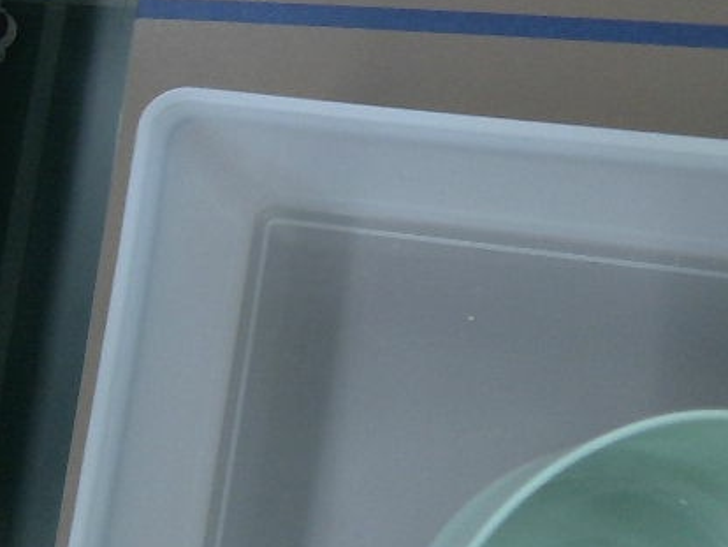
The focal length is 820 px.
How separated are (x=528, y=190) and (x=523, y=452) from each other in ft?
0.334

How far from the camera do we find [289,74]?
34.9 cm

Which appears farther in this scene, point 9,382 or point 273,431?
point 9,382

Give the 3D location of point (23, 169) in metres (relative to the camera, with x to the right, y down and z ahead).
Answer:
(-0.536, -0.163, 1.274)

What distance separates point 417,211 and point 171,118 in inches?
4.43

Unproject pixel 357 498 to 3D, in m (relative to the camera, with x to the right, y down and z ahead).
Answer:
(-0.002, 0.087, 0.316)

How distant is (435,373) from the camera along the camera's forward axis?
1.054 feet

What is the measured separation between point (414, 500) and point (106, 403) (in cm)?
13.2

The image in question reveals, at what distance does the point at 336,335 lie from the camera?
1.076 ft

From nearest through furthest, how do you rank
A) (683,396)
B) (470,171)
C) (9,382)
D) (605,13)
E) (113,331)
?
(113,331) → (470,171) → (683,396) → (605,13) → (9,382)

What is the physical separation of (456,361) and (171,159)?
0.136 meters

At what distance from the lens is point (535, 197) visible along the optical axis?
0.286 m

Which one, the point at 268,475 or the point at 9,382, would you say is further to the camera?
the point at 9,382

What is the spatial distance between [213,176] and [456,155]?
0.089 metres

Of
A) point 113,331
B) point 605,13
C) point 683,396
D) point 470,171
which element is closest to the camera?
point 113,331

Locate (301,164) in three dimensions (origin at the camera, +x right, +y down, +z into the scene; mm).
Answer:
(-22, -38, 283)

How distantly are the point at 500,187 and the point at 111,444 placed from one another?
0.151 metres

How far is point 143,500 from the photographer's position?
0.266m

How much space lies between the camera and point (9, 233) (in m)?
1.259

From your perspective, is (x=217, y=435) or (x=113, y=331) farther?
(x=217, y=435)

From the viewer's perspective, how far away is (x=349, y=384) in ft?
1.063

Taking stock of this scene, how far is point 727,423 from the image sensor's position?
20.4 centimetres

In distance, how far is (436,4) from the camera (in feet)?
1.140
